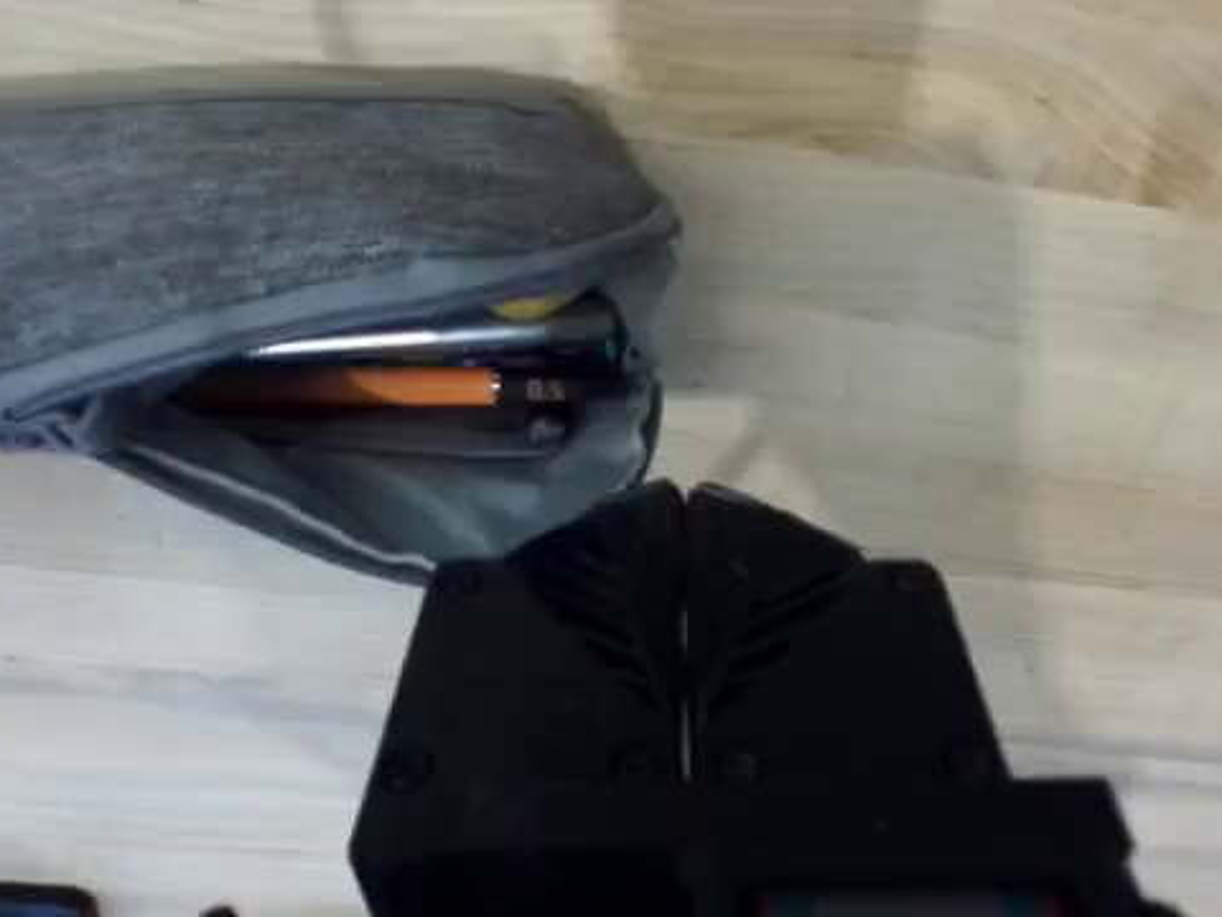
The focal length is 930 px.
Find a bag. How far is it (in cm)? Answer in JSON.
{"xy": [103, 243], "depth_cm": 17.9}
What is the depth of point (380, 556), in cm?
20.7
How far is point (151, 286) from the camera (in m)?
0.173
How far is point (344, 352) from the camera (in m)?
0.237
